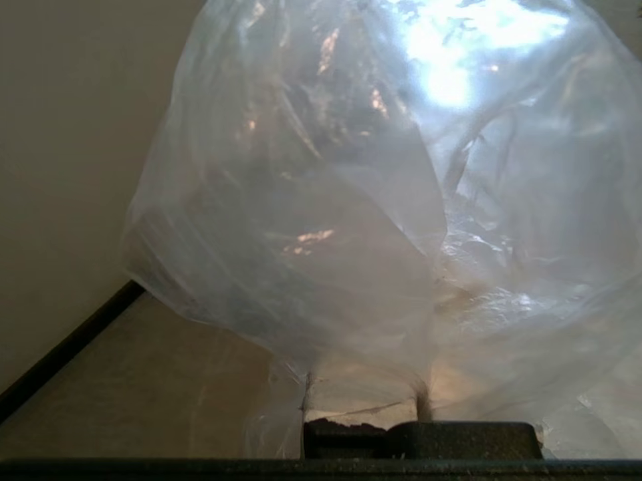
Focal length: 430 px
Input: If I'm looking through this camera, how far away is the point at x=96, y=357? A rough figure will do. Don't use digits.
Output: Nine hundred twenty-five millimetres
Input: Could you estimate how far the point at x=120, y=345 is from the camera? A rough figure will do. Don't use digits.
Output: Nine hundred twenty-eight millimetres
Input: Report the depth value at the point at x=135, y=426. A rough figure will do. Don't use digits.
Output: Eight hundred seventeen millimetres
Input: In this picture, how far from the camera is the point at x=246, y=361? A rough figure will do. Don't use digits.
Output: Eight hundred sixty-three millimetres
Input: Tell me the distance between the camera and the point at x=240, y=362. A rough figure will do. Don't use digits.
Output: Eight hundred sixty-six millimetres
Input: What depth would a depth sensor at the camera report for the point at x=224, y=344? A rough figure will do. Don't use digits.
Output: Eight hundred ninety-seven millimetres
